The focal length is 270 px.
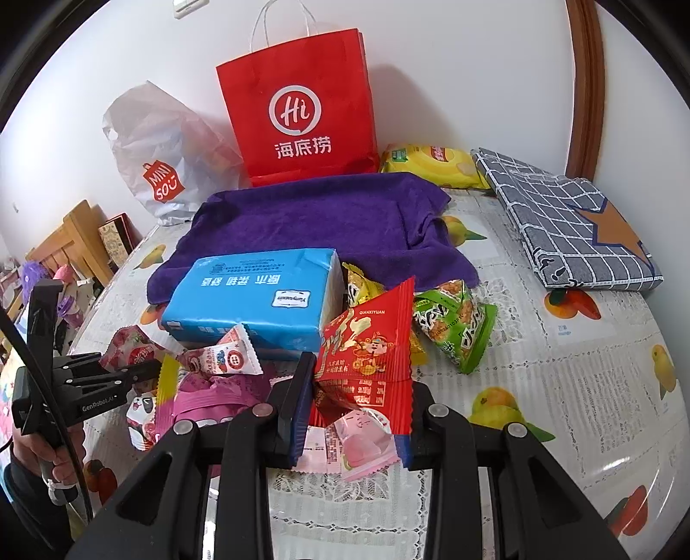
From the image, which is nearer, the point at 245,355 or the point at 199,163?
the point at 245,355

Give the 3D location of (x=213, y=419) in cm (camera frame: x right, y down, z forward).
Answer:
(-7.8, 7.2, 12.5)

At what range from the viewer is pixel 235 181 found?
431 mm

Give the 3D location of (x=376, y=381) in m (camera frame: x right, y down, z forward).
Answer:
(0.008, 0.028, 0.080)

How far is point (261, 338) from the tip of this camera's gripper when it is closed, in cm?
8.8

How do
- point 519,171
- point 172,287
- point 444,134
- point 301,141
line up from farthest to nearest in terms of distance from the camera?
point 444,134
point 519,171
point 301,141
point 172,287

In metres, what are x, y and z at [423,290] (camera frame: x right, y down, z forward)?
(0.070, -0.003, 0.250)

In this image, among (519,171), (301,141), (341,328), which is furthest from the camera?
(519,171)

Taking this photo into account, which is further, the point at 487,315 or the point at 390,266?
the point at 390,266

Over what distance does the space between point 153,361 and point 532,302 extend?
382 mm

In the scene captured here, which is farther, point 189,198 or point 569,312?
point 189,198

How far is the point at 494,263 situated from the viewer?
0.264 metres

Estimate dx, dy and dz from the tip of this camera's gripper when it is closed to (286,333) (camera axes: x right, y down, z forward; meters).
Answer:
(-0.045, -0.009, 0.047)

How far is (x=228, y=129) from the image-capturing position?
1.429 feet

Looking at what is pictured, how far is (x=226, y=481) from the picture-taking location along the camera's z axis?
45mm

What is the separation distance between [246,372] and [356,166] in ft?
1.101

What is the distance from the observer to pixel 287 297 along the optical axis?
18.7 cm

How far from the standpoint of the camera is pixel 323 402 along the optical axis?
0.316ft

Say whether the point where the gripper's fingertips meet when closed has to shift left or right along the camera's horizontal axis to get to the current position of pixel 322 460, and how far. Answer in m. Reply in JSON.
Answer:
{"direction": "left", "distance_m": 0.020}

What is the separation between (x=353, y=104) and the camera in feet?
1.004

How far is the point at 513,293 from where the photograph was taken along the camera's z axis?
0.760 feet

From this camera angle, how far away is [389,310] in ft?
0.300

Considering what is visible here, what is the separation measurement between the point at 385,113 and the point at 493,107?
0.723ft

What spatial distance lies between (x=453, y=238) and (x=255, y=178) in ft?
1.123

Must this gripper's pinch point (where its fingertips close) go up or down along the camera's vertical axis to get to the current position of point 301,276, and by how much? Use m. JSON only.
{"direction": "up", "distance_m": 0.049}

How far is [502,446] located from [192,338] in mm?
231
